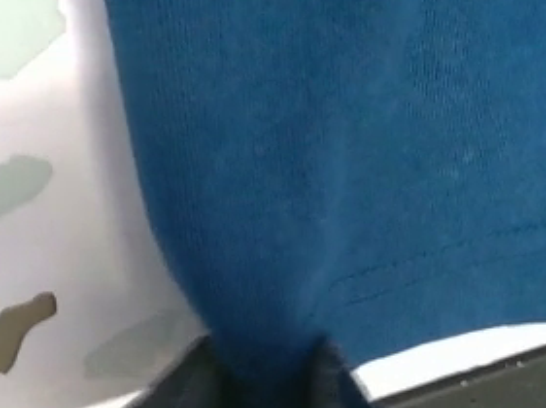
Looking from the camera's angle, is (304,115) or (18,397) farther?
(18,397)

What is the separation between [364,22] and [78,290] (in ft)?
0.213

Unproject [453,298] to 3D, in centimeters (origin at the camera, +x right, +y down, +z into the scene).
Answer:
(3.7, 1.9, 15.3)

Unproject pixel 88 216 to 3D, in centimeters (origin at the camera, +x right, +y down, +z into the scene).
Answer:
(-2.9, 0.2, 12.3)

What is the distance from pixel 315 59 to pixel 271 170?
1.9cm

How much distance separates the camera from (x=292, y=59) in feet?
0.372

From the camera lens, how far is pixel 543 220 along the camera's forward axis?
149mm

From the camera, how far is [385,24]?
0.375ft

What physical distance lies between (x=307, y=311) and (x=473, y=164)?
0.041 metres

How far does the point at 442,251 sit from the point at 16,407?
3.34 inches

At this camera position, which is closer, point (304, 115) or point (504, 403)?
point (304, 115)

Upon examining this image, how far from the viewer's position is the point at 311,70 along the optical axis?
0.377 ft

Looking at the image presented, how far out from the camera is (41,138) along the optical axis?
0.112m

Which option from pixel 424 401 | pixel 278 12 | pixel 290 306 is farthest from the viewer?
pixel 424 401

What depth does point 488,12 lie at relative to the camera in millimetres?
122

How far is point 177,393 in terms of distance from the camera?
0.109 m

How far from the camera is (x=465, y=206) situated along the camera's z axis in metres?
0.142

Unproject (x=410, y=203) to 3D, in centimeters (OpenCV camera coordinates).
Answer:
(2.5, 0.0, 13.8)

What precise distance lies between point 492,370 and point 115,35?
0.131 metres

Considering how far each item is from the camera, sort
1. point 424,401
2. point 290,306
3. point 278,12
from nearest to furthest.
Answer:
point 278,12 < point 290,306 < point 424,401

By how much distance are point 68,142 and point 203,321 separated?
3.9 centimetres

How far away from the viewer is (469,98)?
130 millimetres

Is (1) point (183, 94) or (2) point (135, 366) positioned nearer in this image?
(1) point (183, 94)
